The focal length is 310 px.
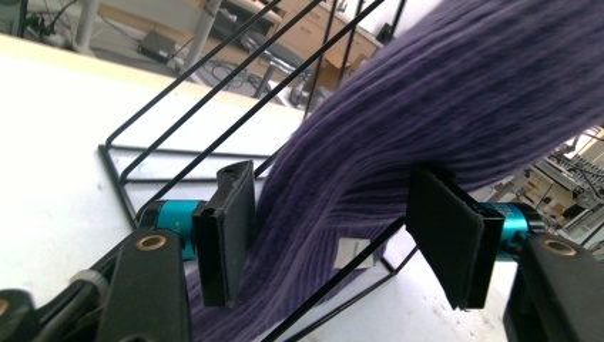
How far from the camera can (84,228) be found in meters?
0.157

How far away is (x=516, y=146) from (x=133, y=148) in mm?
223

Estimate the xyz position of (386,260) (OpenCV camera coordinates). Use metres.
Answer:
(0.078, 0.082, 0.285)

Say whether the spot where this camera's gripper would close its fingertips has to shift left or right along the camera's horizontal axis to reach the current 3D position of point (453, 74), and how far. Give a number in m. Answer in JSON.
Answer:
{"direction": "right", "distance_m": 0.026}

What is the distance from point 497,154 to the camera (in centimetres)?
8.1

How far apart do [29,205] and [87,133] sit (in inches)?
2.97

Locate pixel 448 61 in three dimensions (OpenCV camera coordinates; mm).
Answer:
(34, -25, 71)

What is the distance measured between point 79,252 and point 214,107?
8.88 inches

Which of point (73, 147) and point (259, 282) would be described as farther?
point (73, 147)

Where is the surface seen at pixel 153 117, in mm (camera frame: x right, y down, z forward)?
(-128, -46, 265)

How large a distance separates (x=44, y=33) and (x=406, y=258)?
75.98 inches

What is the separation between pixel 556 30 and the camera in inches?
2.96

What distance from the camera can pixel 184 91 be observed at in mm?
350

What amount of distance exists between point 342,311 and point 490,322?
190 millimetres

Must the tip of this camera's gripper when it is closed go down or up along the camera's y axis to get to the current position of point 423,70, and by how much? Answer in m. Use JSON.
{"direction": "up", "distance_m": 0.031}

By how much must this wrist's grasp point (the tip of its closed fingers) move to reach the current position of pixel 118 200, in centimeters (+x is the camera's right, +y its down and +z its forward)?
(-11.7, 1.0, 6.7)

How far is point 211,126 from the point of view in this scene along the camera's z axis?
308mm

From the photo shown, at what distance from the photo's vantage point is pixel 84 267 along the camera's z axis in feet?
0.465

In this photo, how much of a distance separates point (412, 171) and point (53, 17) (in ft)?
7.149

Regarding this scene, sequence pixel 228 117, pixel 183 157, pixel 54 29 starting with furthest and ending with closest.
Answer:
1. pixel 54 29
2. pixel 228 117
3. pixel 183 157

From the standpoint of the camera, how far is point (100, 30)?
6.266ft

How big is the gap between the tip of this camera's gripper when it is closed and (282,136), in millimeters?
277

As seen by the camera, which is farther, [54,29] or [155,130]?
[54,29]

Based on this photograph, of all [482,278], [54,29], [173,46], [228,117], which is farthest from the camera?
[173,46]

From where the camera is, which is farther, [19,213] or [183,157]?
[183,157]

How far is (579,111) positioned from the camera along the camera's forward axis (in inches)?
2.87

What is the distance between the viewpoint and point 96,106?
239 mm
